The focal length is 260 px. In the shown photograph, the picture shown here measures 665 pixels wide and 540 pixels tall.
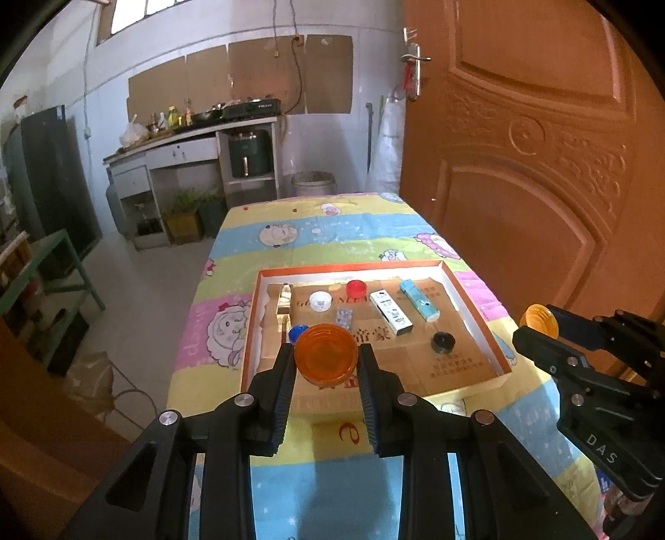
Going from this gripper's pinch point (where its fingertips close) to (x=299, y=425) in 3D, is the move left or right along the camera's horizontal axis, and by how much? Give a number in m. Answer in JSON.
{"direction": "left", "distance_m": 0.029}

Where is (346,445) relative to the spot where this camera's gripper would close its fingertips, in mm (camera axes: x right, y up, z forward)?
(18, -122, 85)

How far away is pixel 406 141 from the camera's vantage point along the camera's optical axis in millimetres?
715

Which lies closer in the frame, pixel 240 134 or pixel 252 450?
pixel 252 450

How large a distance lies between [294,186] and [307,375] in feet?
5.18

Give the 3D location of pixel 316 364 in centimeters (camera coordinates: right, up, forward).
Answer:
(-0.5, -3.7, 11.4)

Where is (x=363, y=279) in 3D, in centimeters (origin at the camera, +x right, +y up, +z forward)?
(5.5, 0.7, 40.5)

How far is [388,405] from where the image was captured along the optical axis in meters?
0.08

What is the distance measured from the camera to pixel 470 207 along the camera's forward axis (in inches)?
23.31

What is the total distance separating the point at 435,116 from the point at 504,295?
0.53 meters

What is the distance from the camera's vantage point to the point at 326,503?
0.552ft

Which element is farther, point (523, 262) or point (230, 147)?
point (230, 147)

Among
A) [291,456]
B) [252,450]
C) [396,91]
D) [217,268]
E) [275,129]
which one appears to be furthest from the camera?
[396,91]

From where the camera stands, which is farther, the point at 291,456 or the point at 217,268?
the point at 217,268

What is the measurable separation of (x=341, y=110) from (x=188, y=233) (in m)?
1.41

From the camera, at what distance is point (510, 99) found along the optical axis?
34.6 cm

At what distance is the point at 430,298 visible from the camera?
0.37 meters

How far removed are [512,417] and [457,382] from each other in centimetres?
9.2

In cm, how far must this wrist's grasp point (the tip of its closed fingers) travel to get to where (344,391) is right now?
14.2

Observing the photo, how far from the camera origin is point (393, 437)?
0.210 ft

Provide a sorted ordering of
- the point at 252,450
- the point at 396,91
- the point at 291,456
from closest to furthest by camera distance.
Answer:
the point at 252,450 < the point at 291,456 < the point at 396,91

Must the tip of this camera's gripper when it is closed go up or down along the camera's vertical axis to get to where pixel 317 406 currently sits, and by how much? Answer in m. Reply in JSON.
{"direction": "down", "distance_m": 0.085}

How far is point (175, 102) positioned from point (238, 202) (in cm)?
105.5

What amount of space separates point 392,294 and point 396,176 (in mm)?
1134

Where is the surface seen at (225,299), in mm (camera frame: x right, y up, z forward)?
(-163, -24, 382)

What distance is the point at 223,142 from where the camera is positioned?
1.25m

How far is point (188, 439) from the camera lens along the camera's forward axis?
0.193 ft
